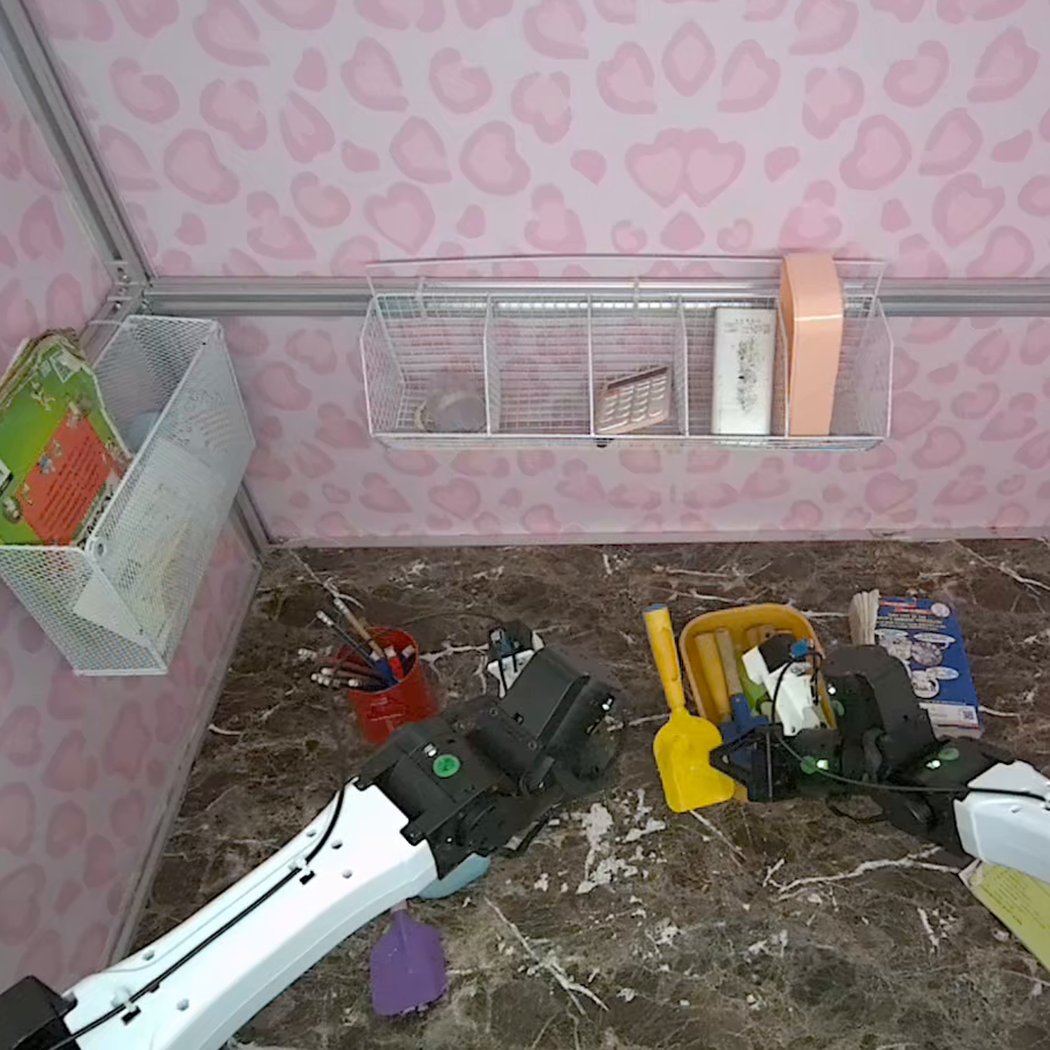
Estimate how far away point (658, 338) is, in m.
1.038
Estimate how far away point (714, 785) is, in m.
0.847
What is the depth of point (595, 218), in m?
0.929
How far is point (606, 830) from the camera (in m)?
0.949
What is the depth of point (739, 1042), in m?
0.813
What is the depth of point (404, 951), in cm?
86.8
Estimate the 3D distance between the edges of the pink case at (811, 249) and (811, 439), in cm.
18.7
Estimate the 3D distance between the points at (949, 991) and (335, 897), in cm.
64.7
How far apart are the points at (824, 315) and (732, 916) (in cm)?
60.7
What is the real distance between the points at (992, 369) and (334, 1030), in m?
1.048
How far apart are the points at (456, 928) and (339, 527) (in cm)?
63.7
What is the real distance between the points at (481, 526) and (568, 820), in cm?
49.2
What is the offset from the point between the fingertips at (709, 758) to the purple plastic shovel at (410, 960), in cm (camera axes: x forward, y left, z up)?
1.6, 29.7, -20.4
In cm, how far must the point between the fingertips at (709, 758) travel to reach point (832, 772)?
14.5
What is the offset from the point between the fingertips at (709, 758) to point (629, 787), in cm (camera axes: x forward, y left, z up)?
14.0, 7.8, -5.7
